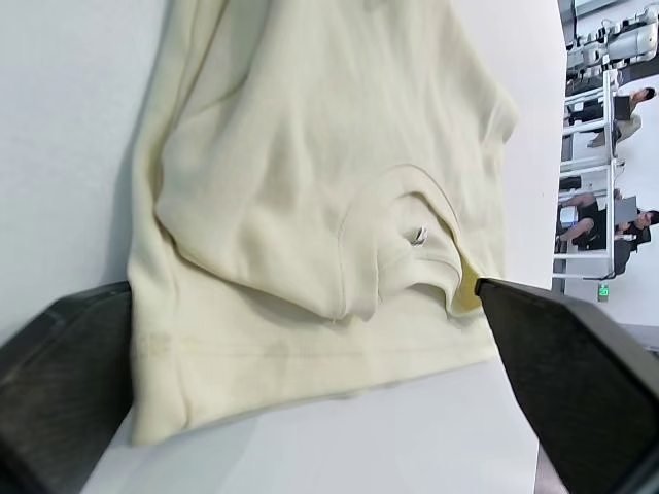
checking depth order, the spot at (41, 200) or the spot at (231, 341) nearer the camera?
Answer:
spot at (41, 200)
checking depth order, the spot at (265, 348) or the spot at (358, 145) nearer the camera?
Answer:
spot at (265, 348)
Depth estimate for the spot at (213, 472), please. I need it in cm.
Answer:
9.3
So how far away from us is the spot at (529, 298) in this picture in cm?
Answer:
7.4
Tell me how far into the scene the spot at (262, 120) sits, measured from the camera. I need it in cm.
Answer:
8.4
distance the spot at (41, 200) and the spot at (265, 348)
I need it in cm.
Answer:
6.4
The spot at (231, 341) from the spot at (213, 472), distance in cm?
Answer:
4.2
